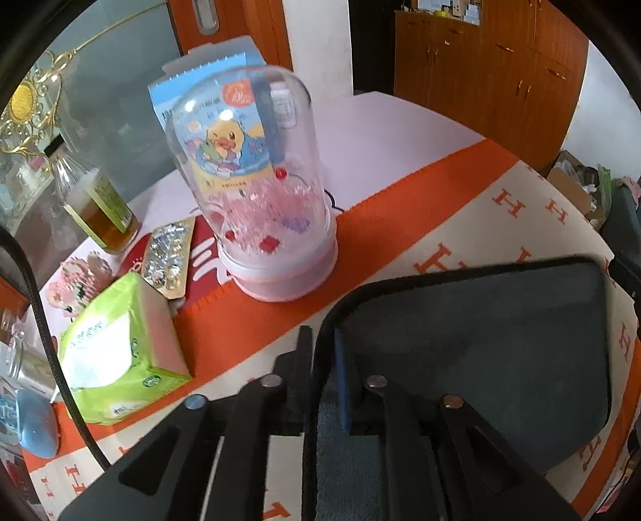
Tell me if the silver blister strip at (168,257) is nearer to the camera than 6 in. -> no
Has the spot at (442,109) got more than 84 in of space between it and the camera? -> no
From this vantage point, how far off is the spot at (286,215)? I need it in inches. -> 6.5 in
